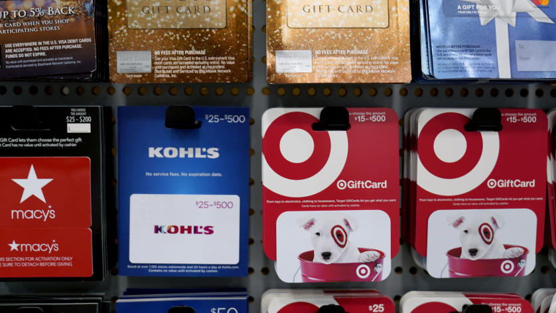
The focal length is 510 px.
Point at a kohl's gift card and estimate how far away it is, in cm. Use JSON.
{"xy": [184, 228], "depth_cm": 39.2}
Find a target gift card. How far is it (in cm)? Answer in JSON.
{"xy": [330, 195], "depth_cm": 38.4}
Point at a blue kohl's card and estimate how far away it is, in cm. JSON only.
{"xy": [183, 193], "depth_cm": 39.2}
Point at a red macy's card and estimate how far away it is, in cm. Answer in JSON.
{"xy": [32, 193], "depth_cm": 38.7}
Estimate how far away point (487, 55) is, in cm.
35.2
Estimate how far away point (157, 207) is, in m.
0.393
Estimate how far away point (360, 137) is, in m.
0.386
